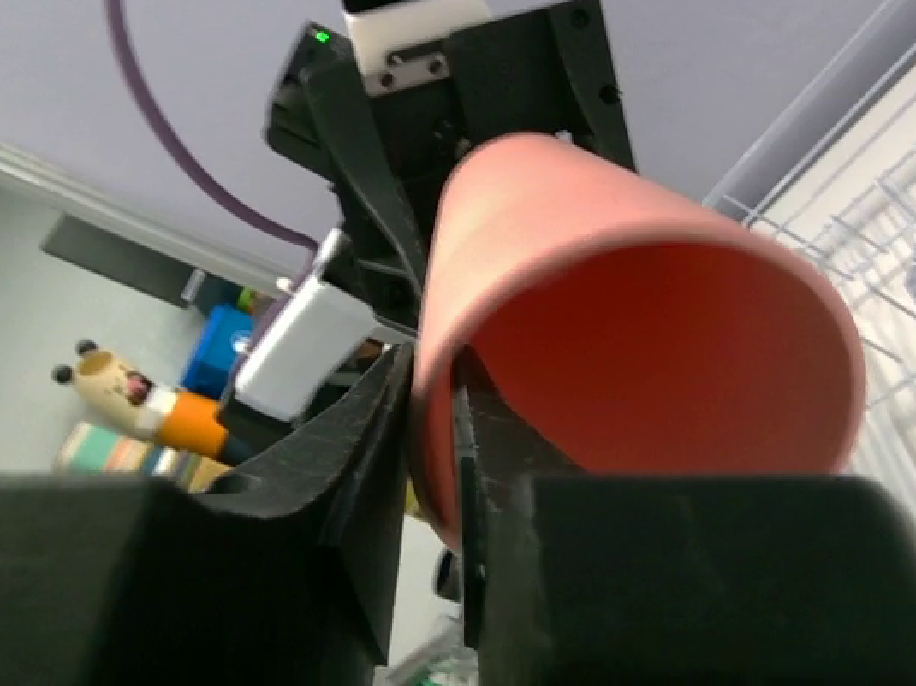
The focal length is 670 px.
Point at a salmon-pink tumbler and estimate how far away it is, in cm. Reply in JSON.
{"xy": [656, 336], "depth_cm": 18.2}
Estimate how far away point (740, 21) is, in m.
0.61
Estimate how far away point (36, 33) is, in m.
0.69
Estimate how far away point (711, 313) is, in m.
0.17
